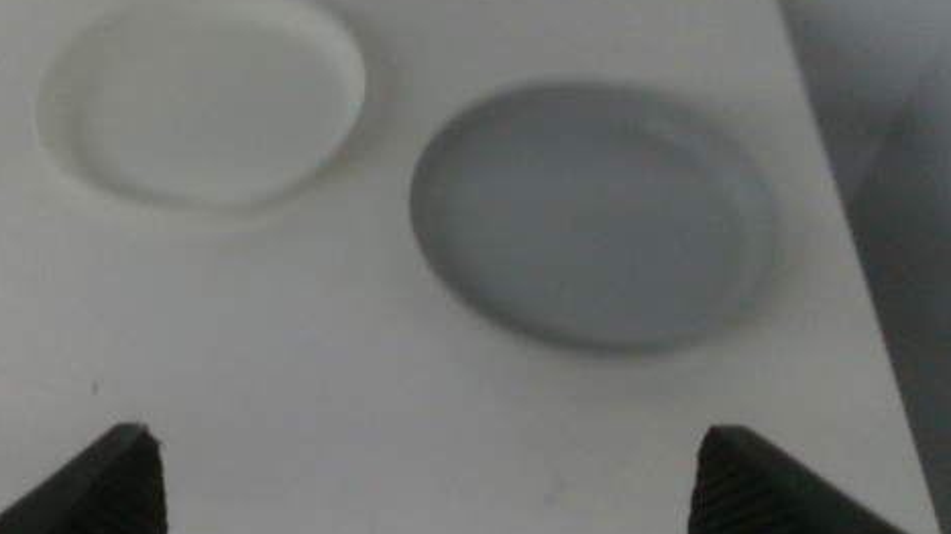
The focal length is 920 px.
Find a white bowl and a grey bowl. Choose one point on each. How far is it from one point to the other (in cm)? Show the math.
White bowl: pixel (202, 94), depth ≈ 55.9 cm
Grey bowl: pixel (595, 208), depth ≈ 48.9 cm
Gap in the image plane ≈ 23.3 cm
Depth gap = 55.9 − 48.9 = 7.0 cm
Straight-line distance = √(gap in the image plane² + depth gap²) = √(23.3² + 7.0²) = 24.3 cm
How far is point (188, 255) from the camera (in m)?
0.48
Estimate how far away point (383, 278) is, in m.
0.47
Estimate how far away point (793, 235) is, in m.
0.47
